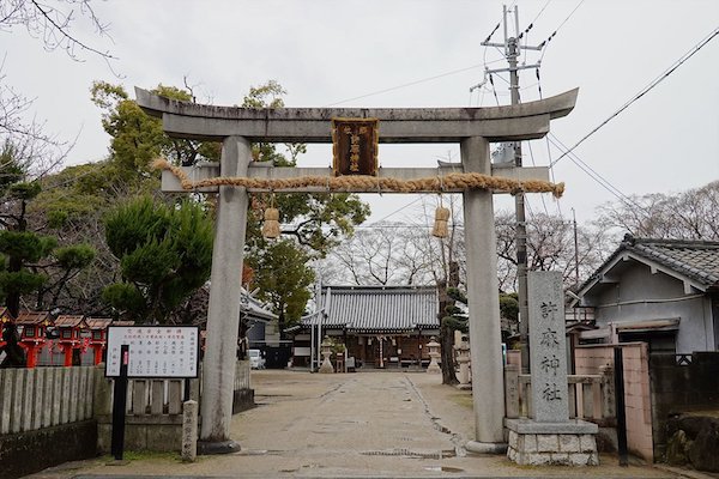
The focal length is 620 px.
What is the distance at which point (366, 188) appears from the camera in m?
10.4

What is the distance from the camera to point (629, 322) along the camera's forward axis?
14648mm

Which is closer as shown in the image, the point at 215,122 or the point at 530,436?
the point at 530,436

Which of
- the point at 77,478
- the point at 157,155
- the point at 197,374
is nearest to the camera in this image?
the point at 77,478

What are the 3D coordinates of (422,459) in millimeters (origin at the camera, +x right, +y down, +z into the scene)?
(966, 3377, 9531)

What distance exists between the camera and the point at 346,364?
140 ft

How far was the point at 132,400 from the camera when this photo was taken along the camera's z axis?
992 centimetres

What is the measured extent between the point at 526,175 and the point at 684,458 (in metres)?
4.81

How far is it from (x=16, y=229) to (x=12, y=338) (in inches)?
68.7

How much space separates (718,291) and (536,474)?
601cm

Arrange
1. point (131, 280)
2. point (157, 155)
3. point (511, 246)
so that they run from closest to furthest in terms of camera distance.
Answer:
point (131, 280) < point (157, 155) < point (511, 246)

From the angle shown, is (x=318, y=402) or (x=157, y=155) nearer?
(x=318, y=402)

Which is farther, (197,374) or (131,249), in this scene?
(131,249)

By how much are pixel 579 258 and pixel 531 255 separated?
15.8 ft

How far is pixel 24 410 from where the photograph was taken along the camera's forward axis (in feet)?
26.2

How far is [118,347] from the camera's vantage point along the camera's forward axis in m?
9.67

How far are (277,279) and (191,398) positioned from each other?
2617 centimetres

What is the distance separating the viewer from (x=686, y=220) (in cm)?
3362

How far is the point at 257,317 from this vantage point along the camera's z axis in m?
29.3

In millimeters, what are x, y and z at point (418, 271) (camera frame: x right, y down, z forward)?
(4999, 2676, 52312)

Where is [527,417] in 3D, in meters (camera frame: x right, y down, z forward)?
(2.62, 2.76, 9.64)

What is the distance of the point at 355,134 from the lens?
10422 mm

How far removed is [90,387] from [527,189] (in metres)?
7.74
